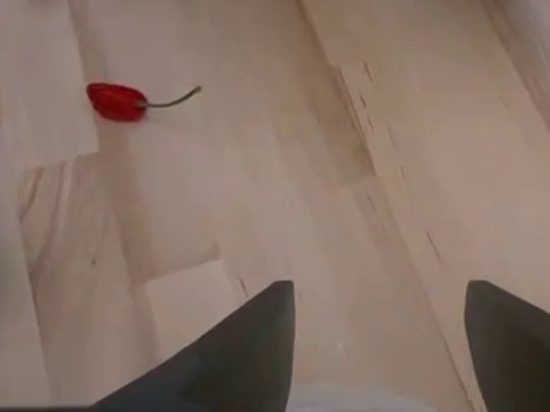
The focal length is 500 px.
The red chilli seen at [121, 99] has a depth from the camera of 29 cm.
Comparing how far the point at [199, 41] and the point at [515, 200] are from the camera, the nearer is the point at [515, 200].
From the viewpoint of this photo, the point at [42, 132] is 30 cm away.
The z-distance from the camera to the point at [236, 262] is 26 cm.
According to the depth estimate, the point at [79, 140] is 29 cm from the camera.
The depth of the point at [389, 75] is 30 cm.
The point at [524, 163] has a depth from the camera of 28 cm.
